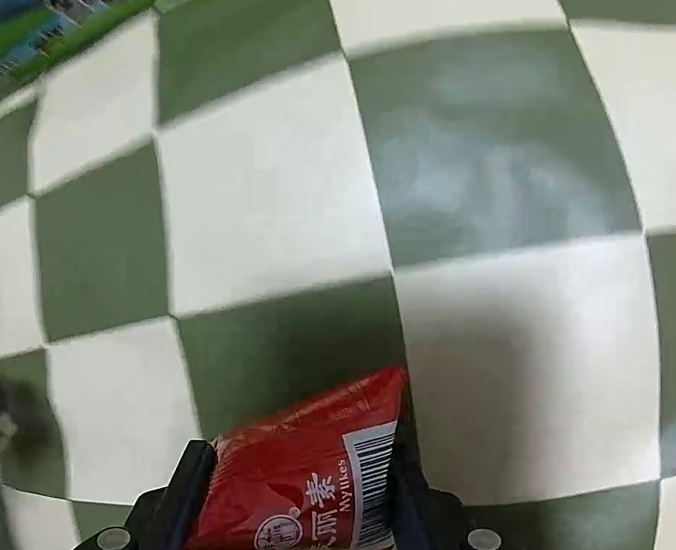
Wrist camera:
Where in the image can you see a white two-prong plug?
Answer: No white two-prong plug in view, so I can't say.
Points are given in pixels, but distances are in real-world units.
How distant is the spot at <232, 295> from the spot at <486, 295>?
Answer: 8.5 centimetres
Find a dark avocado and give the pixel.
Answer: The camera can't see the dark avocado from here.
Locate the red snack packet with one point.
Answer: <308, 485>
